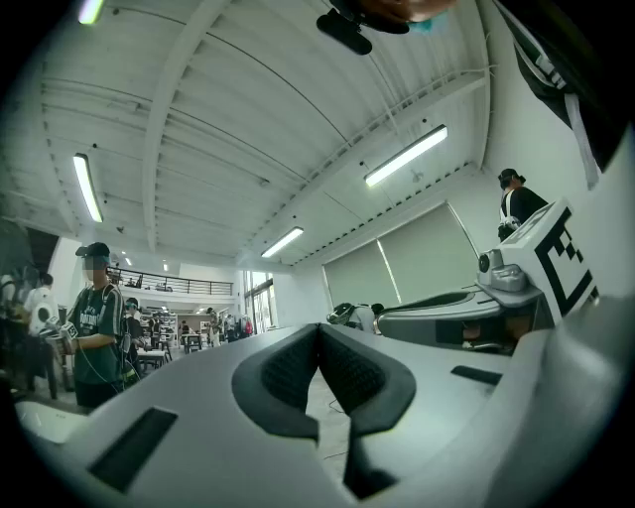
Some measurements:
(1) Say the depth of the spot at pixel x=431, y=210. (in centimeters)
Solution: Approximately 294.2cm
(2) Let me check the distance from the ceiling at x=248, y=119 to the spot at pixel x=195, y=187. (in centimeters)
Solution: Approximately 119.5cm
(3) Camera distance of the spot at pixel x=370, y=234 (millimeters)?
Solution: Approximately 3670mm
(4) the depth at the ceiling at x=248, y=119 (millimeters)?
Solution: Approximately 1160mm
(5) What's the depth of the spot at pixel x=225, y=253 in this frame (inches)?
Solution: Approximately 136.3in
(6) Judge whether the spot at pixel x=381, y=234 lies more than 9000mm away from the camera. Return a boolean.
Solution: False
